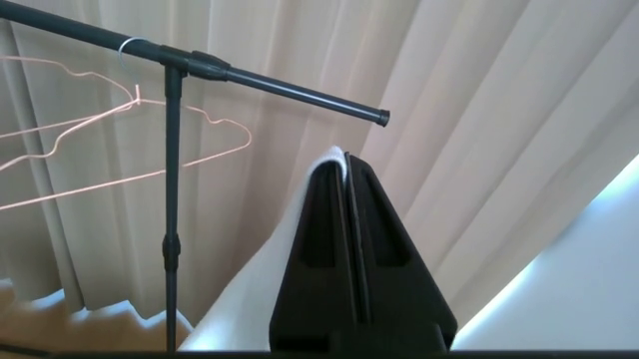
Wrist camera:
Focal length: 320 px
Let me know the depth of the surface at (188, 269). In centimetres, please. ~112.4cm
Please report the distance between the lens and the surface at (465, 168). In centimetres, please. ~79.4cm
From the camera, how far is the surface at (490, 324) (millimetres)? ~1117mm
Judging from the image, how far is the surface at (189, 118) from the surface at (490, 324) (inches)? ~45.5in
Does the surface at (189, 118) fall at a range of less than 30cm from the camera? No
